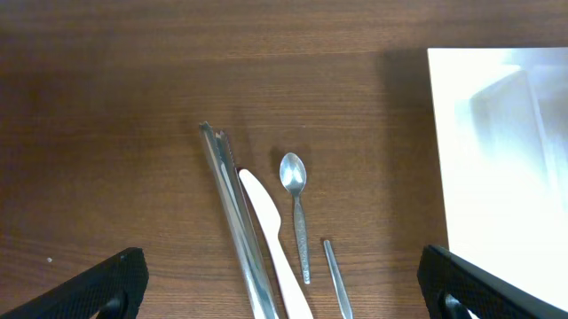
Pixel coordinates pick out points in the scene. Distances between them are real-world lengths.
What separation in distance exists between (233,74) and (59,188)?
0.252m

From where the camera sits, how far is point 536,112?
0.880 feet

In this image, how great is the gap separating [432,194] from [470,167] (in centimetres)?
5.1

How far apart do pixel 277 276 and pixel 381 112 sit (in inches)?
8.46

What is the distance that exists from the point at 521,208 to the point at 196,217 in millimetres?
328

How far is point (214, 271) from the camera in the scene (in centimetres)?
29.8

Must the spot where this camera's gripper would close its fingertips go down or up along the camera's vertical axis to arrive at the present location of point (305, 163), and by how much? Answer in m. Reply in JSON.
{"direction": "up", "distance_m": 0.030}

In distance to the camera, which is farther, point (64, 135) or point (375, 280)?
point (64, 135)

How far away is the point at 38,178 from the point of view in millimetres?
350

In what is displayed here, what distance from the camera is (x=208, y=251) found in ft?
1.000

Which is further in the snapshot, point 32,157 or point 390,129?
point 32,157

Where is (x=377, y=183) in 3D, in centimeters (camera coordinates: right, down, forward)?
(10.0, 2.5, 31.0)

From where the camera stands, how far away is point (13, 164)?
35.9 cm

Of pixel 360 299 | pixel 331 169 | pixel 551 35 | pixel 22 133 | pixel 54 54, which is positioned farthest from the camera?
pixel 54 54

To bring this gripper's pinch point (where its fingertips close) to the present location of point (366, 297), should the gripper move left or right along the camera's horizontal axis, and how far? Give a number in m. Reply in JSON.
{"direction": "right", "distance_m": 0.080}

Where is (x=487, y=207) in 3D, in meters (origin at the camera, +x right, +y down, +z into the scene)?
(0.207, 0.048, 0.291)

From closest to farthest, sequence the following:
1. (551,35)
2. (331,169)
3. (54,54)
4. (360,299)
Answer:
(360,299), (331,169), (551,35), (54,54)

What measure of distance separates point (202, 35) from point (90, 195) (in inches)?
9.77

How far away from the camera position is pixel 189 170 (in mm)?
335

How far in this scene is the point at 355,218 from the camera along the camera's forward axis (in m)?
0.301

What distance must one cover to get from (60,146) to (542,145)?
0.527 m

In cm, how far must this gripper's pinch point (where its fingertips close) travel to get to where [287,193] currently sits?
22.0

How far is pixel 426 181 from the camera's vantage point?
306 mm

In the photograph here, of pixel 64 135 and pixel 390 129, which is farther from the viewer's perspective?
pixel 64 135

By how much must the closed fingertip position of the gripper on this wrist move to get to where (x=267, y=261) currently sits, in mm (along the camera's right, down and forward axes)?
(-17, 71, 200)

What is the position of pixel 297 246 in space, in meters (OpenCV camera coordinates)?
(0.013, 0.089, 0.297)

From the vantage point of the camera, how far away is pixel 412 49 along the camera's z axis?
1.171 feet
